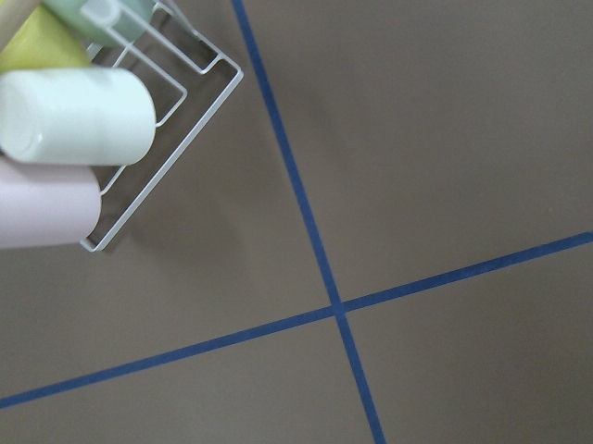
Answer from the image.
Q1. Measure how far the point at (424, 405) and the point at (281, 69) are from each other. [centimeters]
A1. 33.3

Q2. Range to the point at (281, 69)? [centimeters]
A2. 39.8

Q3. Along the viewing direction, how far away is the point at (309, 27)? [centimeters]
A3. 39.5

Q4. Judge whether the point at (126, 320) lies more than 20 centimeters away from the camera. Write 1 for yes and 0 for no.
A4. 1

